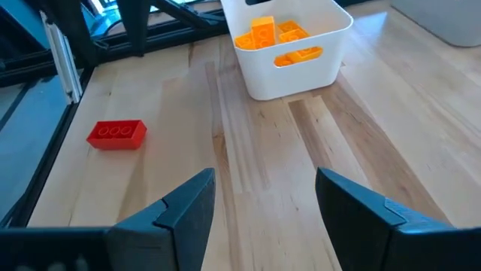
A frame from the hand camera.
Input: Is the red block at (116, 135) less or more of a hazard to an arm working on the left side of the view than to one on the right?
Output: more
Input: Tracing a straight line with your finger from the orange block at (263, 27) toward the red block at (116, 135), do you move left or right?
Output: left
